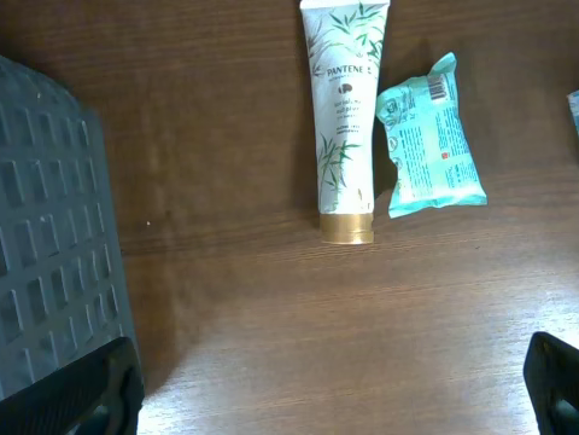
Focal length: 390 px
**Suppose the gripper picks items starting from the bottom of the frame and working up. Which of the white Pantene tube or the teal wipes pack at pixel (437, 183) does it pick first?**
the teal wipes pack

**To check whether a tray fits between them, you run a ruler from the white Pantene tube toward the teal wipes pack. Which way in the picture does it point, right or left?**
right

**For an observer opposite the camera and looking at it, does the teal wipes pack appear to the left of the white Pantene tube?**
yes

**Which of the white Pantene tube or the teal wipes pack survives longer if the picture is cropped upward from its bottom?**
the white Pantene tube

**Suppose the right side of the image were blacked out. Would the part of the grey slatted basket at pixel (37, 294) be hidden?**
no

